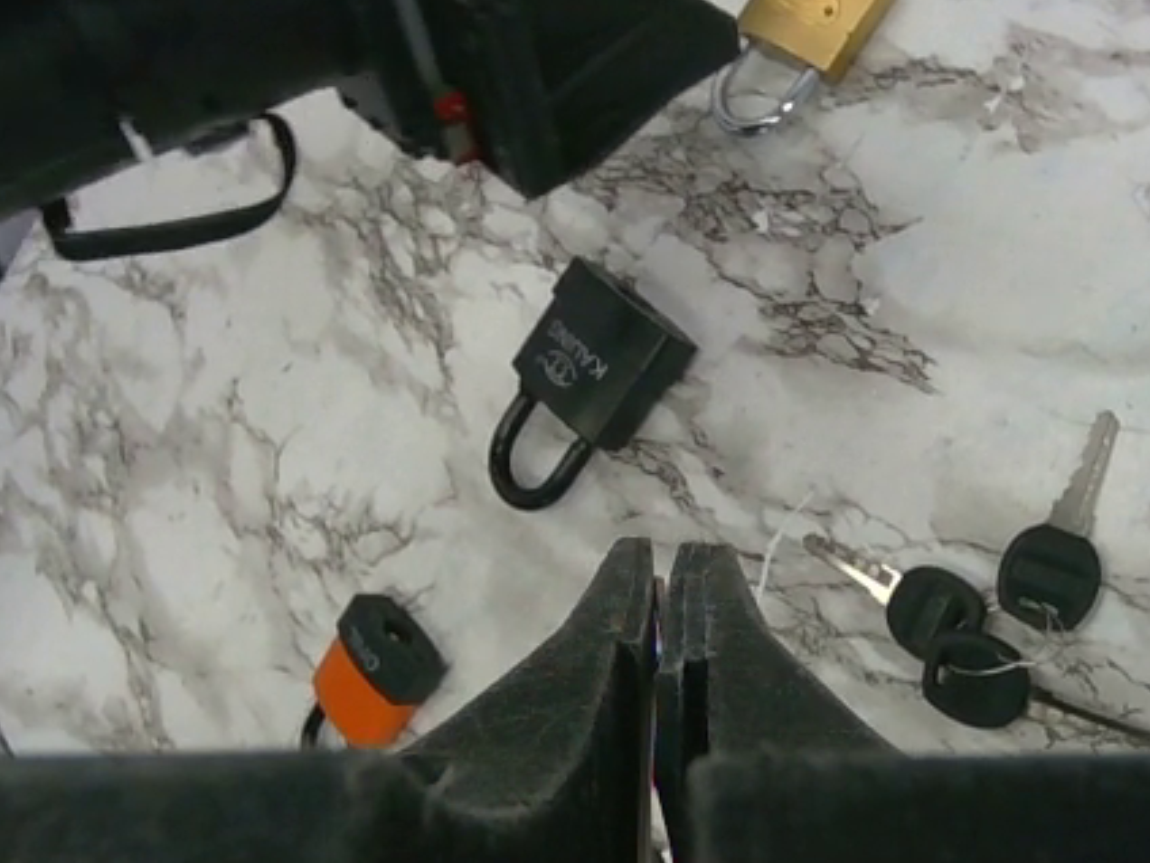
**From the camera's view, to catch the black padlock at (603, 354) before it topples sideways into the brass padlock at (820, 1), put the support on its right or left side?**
Right.

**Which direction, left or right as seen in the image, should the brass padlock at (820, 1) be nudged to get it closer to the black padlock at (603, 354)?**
Left.

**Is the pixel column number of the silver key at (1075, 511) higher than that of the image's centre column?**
Yes.

